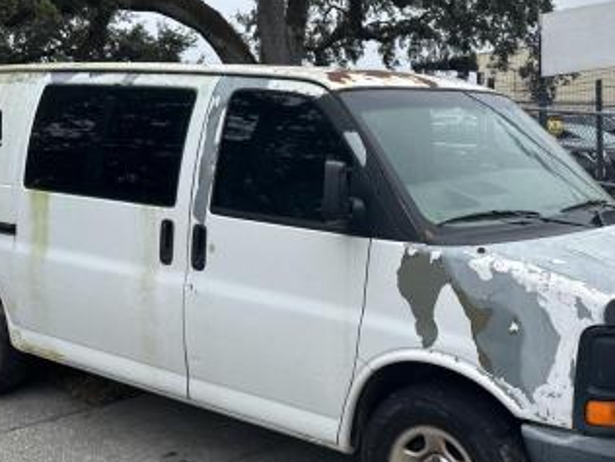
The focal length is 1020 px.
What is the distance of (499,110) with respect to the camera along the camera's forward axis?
16.4 feet

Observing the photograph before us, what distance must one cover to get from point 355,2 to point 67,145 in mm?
23154

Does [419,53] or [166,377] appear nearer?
[166,377]

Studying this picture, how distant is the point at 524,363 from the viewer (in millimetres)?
3577

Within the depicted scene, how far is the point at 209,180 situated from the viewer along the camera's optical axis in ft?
15.1

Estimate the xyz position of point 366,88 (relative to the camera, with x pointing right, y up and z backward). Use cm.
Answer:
(26, 61, -442)

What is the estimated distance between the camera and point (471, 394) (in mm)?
3805

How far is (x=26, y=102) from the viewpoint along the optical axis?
5.73 metres

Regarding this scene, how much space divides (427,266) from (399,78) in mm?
1207

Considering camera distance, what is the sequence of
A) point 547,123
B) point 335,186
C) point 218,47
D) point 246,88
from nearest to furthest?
point 335,186 < point 246,88 < point 547,123 < point 218,47

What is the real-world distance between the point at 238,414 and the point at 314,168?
1147 millimetres

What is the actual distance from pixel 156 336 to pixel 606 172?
1292cm

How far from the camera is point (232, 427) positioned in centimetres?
554

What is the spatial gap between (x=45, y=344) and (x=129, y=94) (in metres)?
1.42

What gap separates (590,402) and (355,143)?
4.60ft

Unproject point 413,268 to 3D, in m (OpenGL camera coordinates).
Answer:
(0.40, -0.14, -3.87)

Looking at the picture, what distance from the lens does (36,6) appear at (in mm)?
13125

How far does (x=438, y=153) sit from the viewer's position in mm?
4378

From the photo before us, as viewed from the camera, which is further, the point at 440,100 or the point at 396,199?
the point at 440,100

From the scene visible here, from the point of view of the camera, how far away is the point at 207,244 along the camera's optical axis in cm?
458

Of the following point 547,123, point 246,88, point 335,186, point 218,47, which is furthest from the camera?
point 218,47

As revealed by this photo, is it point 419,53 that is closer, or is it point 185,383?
point 185,383

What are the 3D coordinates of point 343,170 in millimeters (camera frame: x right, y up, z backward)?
(139, 230, -3906)
